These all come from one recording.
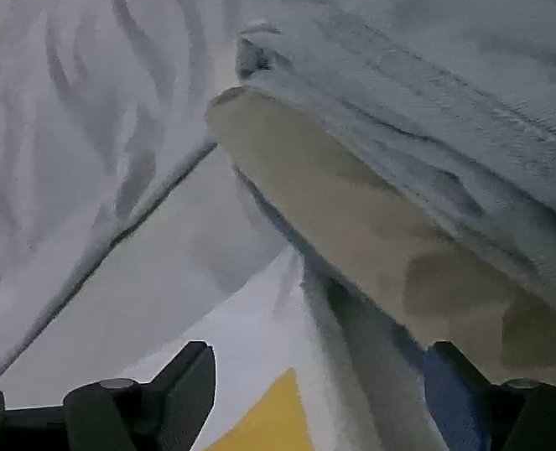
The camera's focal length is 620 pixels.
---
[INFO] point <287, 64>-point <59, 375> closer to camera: Point <287, 64>.
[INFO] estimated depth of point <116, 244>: 534 mm.
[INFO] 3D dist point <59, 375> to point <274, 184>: 250 mm.
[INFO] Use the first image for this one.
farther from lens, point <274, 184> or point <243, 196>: Point <243, 196>.
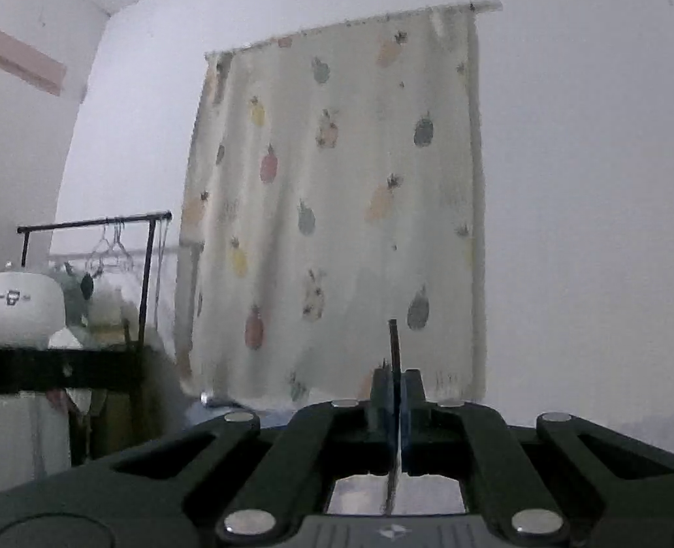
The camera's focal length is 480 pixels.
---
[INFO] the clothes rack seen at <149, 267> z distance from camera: 1795 mm.
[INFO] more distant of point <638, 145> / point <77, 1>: Point <77, 1>.
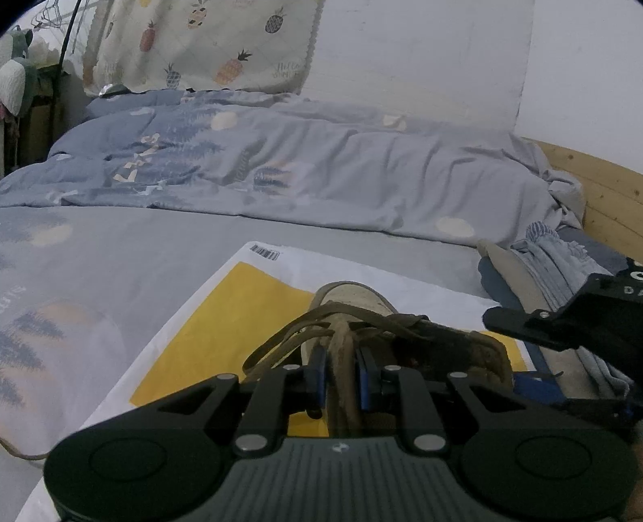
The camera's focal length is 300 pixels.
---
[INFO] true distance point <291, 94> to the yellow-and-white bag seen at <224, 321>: 1120 mm.
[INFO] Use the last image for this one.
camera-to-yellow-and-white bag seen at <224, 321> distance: 251 mm.
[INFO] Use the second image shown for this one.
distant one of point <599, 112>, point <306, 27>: Point <306, 27>.
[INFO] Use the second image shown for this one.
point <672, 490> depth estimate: 53 mm.
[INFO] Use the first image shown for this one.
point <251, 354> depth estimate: 256 mm.
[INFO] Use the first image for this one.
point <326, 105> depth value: 256 mm.
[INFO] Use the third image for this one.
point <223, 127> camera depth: 757 mm.
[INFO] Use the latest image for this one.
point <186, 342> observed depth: 216 mm.
